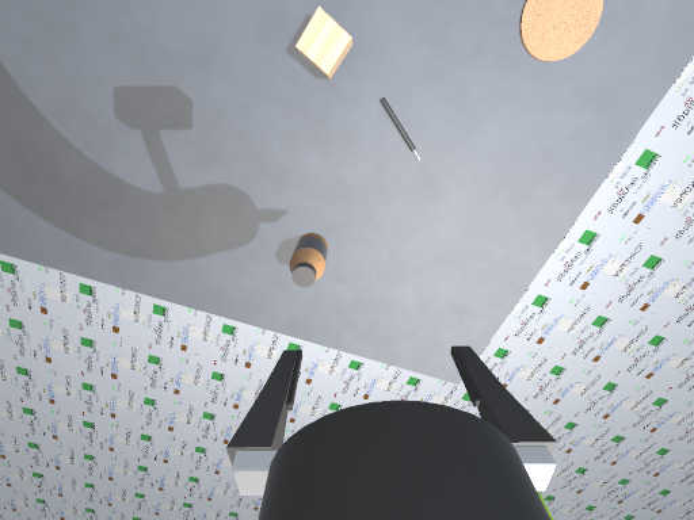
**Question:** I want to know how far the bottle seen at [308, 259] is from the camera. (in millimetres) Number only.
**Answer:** 394

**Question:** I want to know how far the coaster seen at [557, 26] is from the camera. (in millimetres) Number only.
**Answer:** 347

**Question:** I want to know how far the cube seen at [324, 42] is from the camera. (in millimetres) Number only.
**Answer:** 324

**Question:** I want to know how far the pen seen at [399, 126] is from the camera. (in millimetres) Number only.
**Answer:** 392

